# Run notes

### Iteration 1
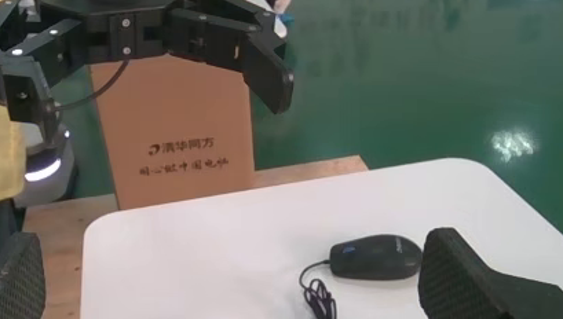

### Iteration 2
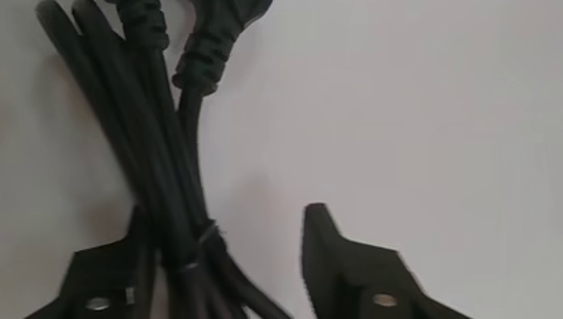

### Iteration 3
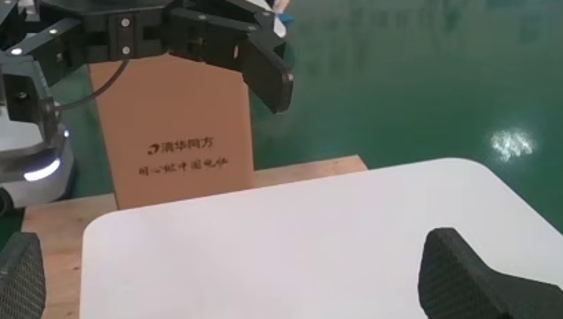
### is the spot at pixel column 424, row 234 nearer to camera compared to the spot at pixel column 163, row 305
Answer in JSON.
{"answer": false}

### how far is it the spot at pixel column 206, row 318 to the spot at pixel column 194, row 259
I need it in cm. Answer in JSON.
{"answer_cm": 9.9}

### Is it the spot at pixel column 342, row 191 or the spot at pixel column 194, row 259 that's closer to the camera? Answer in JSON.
{"answer": "spot at pixel column 194, row 259"}

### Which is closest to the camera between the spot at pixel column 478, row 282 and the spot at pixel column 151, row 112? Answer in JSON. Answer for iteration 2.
{"answer": "spot at pixel column 151, row 112"}

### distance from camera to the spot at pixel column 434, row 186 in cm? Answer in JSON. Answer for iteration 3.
{"answer_cm": 84.9}

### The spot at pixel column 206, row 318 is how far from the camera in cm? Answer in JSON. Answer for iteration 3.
{"answer_cm": 60.9}

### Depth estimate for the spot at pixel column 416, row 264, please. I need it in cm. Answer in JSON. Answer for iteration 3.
{"answer_cm": 69.9}

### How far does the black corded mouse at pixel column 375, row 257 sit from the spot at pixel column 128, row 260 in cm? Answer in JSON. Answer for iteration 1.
{"answer_cm": 28.2}

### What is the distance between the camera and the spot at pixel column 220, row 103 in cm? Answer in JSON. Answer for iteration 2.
{"answer_cm": 18.0}

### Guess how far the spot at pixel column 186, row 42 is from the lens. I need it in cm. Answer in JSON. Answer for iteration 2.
{"answer_cm": 17.1}

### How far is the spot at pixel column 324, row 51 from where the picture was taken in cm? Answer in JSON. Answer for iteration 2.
{"answer_cm": 20.7}

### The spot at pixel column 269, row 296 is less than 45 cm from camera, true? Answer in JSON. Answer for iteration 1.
{"answer": false}

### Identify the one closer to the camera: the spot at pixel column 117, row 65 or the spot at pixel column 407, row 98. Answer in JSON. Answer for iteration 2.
{"answer": "spot at pixel column 117, row 65"}

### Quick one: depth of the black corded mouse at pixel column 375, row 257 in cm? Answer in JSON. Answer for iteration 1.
{"answer_cm": 68.2}

